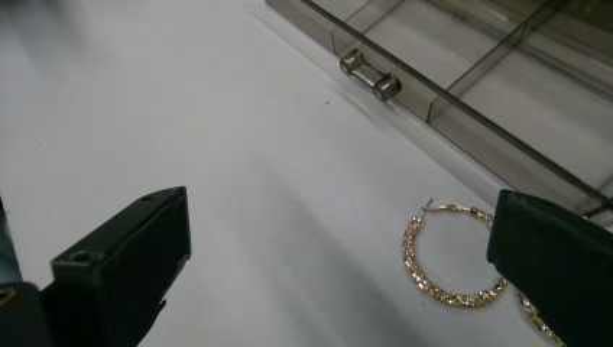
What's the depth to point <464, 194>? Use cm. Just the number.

14

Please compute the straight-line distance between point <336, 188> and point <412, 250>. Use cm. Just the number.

5

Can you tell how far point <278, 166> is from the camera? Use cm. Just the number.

17

